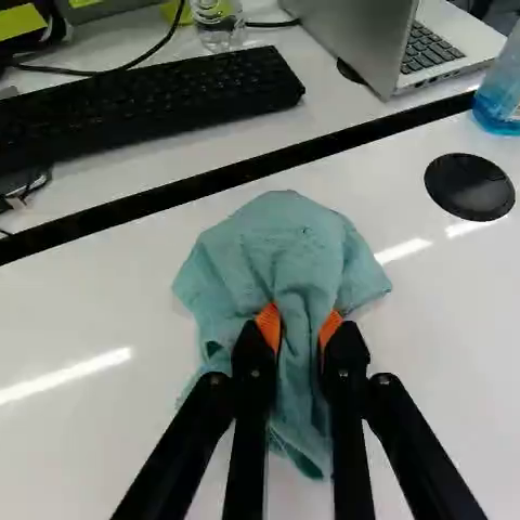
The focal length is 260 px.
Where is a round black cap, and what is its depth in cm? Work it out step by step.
Location: (470, 186)
Endpoints: (427, 165), (511, 208)
Apparent span = √((511 − 427)² + (208 − 165)²) = 94 px
Actual span ≈ 9.2 cm
Distance = focal length × actual span ÷ apparent span = 260 × 9.2 ÷ 94 = 25.4 cm
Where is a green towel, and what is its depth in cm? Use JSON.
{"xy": [287, 245], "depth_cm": 15.0}
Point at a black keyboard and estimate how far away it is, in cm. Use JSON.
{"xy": [125, 107], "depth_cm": 26.9}
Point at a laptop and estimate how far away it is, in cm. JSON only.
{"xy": [384, 42], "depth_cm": 26.5}
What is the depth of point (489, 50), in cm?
33.4
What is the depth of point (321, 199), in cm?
25.9
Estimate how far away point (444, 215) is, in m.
0.25
